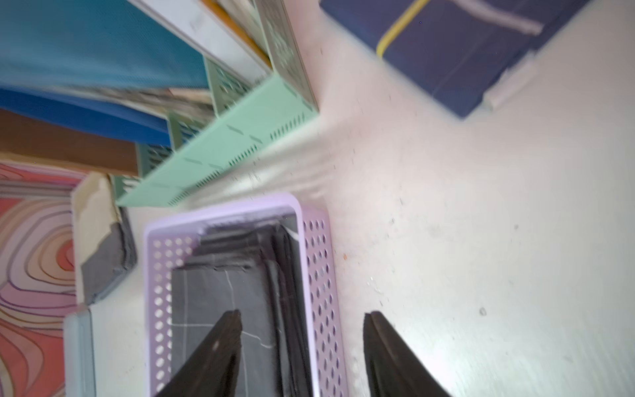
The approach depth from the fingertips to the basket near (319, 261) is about 11.7 cm.
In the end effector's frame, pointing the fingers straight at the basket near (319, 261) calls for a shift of 1.0 cm to the right and 7.0 cm down.
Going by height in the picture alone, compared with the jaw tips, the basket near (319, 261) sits higher.
